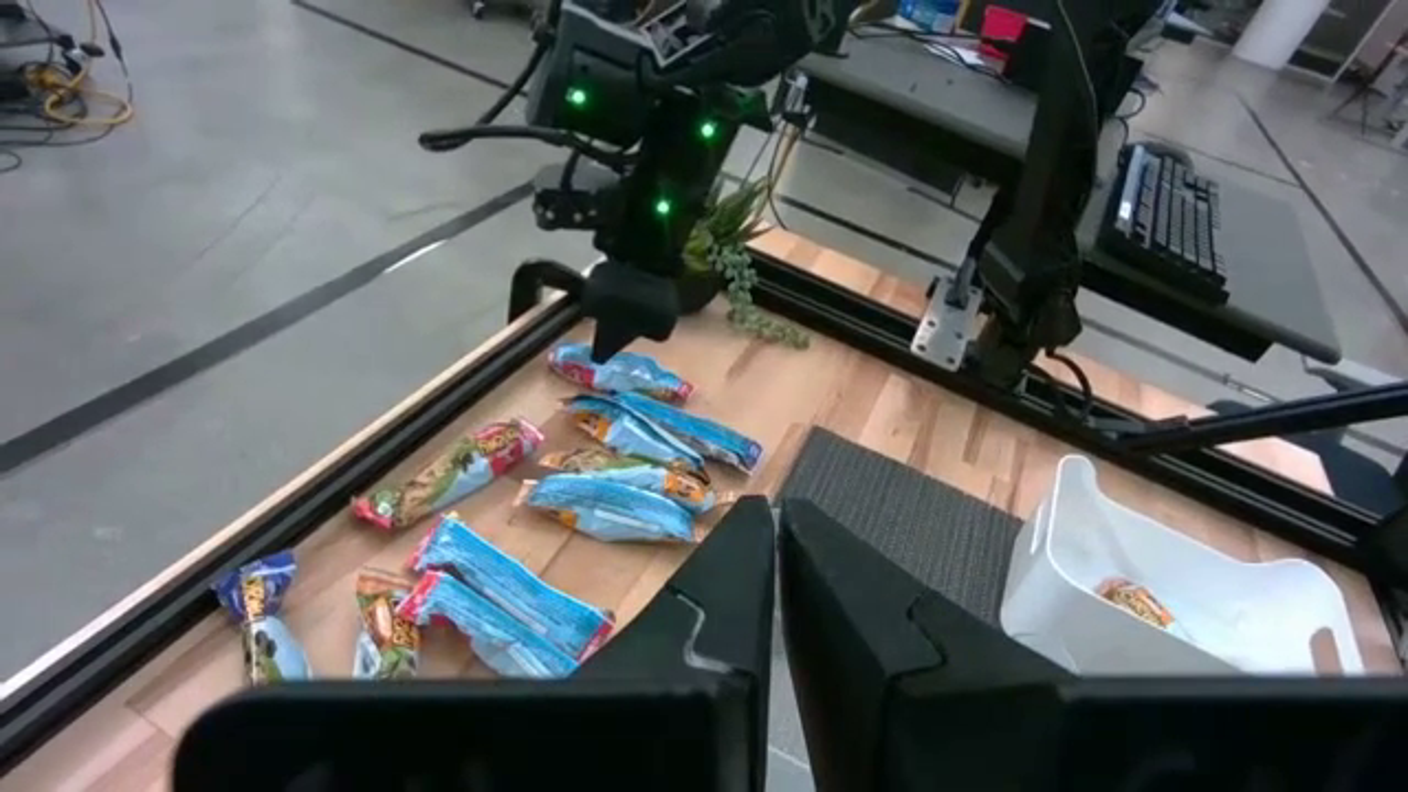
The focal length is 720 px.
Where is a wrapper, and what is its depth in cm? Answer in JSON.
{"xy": [491, 449], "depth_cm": 48.7}
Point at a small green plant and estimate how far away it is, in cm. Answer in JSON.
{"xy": [716, 249], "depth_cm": 67.0}
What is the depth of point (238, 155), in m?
2.337
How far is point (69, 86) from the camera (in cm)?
237.9
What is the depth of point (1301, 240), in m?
1.045
